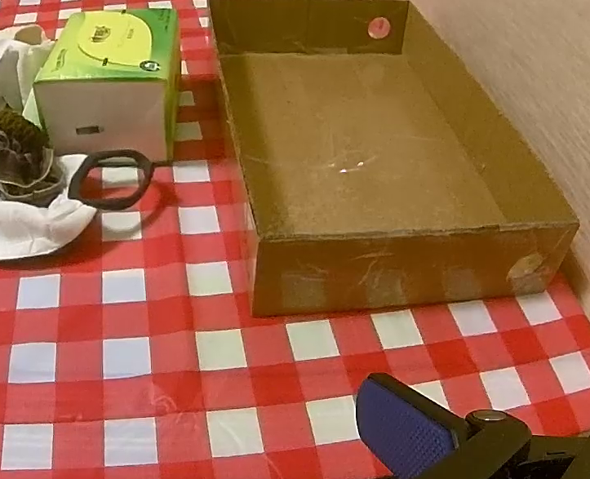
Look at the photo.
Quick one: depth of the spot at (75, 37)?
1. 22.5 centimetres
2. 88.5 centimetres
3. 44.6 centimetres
3
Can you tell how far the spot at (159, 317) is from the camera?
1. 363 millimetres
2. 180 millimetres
1
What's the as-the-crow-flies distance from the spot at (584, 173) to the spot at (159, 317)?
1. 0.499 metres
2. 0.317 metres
2
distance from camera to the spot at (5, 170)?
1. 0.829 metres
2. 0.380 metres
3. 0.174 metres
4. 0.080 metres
2
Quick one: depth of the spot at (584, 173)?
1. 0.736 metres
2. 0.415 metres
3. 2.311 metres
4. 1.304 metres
2
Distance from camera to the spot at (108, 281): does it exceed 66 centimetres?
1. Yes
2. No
2
